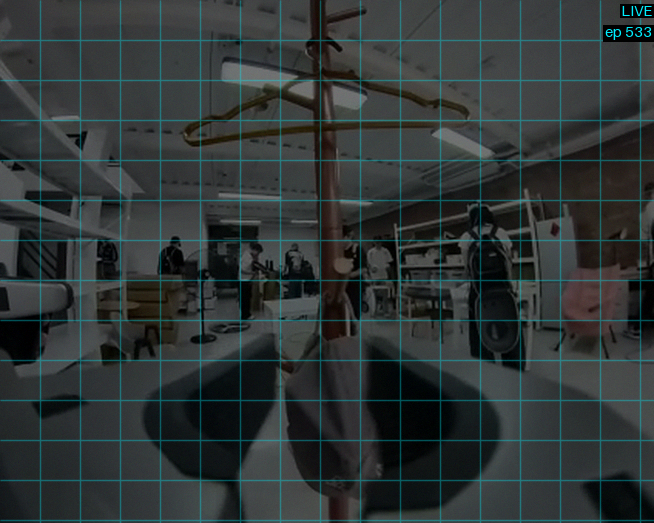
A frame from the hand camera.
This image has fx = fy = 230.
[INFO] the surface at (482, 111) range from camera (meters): 2.1
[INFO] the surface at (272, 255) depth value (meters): 5.6
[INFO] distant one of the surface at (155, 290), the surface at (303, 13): surface at (155, 290)
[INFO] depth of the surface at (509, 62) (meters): 1.4
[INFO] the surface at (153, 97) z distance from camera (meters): 1.7
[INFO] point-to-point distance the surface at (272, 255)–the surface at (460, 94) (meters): 4.9
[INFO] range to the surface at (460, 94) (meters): 1.9
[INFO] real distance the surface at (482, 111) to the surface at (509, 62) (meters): 0.8
